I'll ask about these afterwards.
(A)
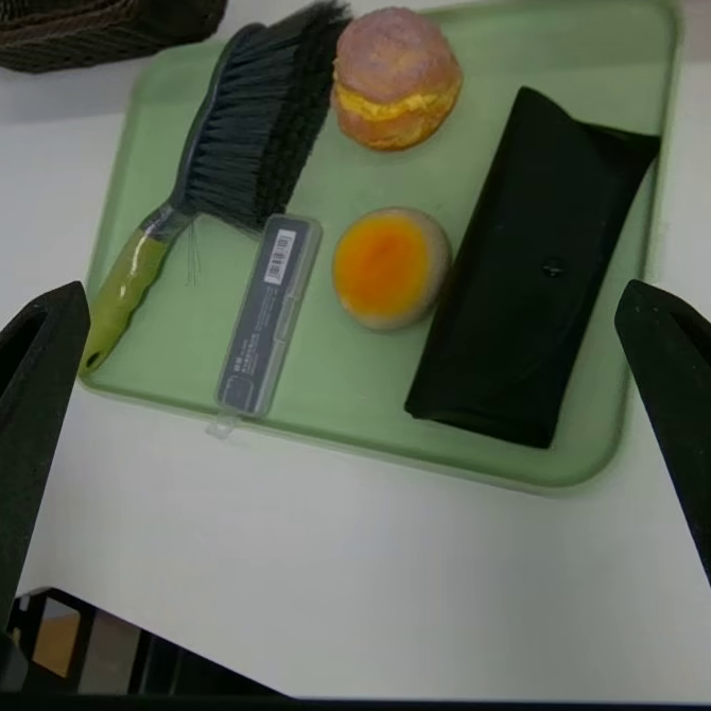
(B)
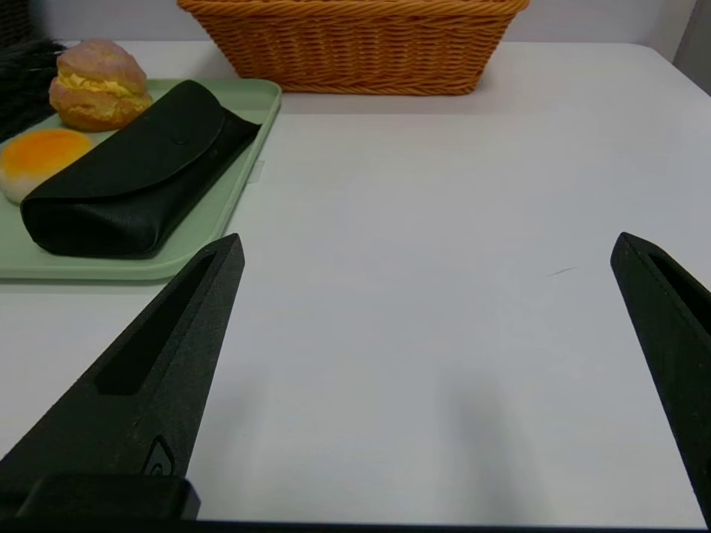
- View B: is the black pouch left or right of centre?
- left
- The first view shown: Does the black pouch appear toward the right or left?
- right
